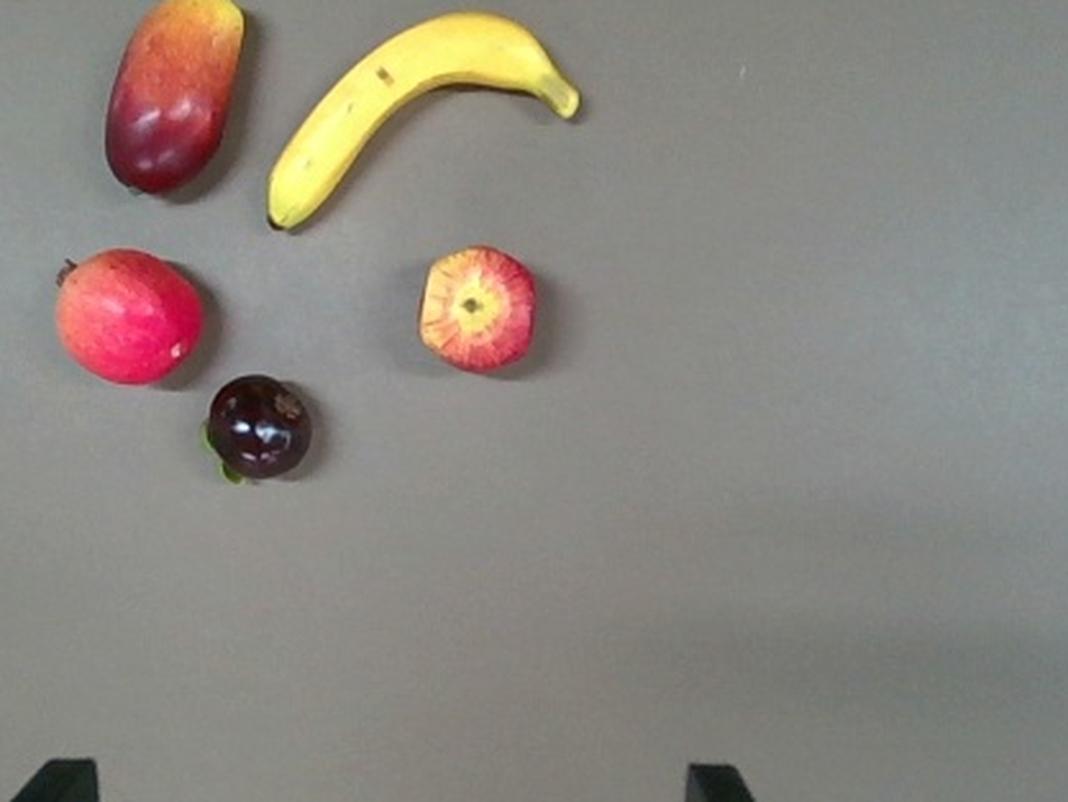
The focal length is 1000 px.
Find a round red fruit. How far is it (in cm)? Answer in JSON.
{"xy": [129, 313], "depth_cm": 55.3}
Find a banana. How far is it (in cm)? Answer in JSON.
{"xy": [454, 49], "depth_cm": 55.9}
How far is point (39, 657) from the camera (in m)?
0.63
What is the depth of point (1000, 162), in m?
0.57
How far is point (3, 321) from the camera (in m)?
0.62
